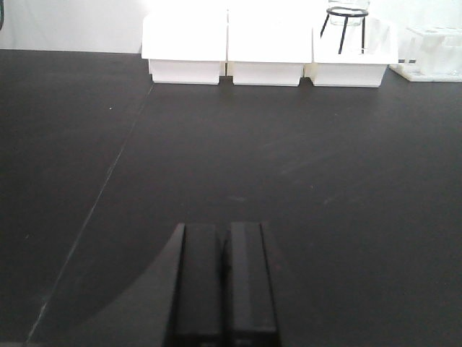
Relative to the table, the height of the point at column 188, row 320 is 164 millimeters.
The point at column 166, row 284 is 166 millimeters above the table.
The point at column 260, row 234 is 161 millimeters above the table.
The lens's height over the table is 232 millimeters.
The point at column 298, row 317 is 168 millimeters above the table.
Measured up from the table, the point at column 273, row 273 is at 163 millimeters.
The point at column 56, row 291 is 0 millimeters above the table.
